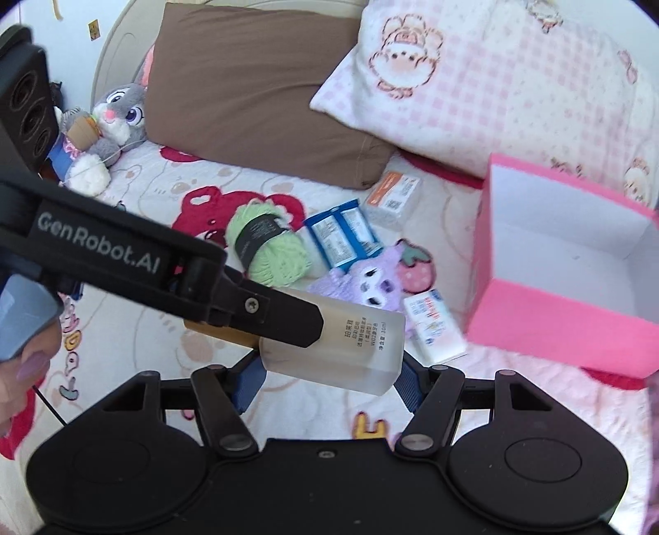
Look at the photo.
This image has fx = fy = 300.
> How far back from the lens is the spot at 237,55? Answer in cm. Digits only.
44.6
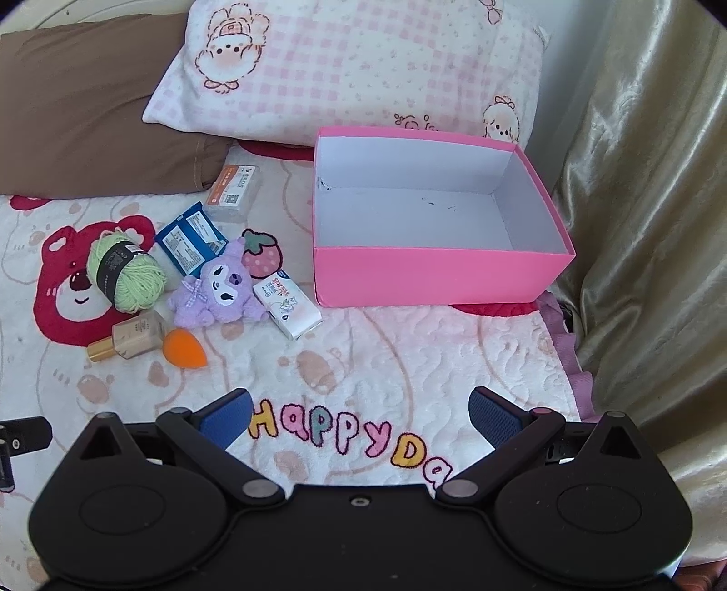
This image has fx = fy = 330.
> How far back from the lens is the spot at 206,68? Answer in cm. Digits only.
34.1
